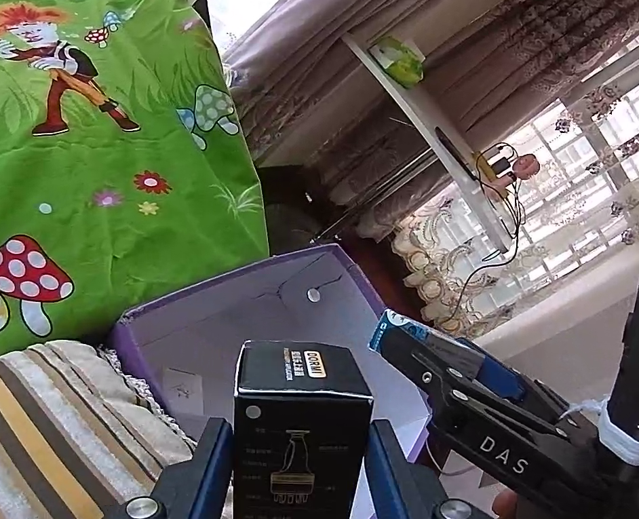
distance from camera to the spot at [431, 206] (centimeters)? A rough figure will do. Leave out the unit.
175

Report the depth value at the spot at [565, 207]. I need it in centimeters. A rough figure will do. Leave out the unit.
149

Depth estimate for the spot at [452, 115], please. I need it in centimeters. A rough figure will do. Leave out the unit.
150

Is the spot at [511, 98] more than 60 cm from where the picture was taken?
yes

